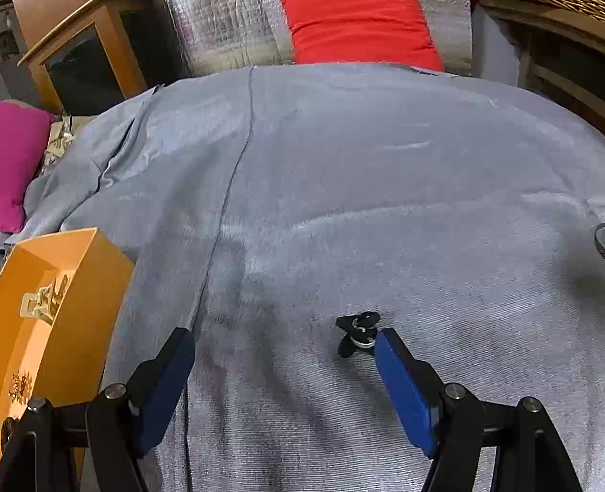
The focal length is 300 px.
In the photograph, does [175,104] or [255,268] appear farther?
[175,104]

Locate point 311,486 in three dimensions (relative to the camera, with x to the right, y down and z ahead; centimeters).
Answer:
(0.7, 12.8, 11.9)

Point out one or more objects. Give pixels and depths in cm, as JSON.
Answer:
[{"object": "orange jewelry box", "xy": [39, 338], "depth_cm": 20.6}, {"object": "grey cloth", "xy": [378, 194], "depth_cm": 27.1}, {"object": "red cushion", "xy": [358, 23], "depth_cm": 61.5}]

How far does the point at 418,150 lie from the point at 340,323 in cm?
24.1

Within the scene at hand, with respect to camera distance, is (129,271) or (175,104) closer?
(129,271)

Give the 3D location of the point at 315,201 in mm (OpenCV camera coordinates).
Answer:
(13, -43, 282)

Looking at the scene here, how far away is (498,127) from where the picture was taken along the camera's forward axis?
1.105 ft

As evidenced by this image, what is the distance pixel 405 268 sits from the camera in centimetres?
20.7

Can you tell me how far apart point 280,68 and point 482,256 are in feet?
1.837

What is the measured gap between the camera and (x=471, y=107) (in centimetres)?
39.0

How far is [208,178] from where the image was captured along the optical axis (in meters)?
0.354

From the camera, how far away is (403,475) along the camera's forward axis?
4.43 inches

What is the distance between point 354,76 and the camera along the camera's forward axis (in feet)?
1.798

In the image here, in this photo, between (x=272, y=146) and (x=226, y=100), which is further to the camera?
(x=226, y=100)

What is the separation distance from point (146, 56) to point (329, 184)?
0.840 metres

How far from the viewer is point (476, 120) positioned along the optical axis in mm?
358

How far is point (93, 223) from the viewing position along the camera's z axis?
1.095ft

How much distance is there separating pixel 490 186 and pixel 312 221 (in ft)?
0.614
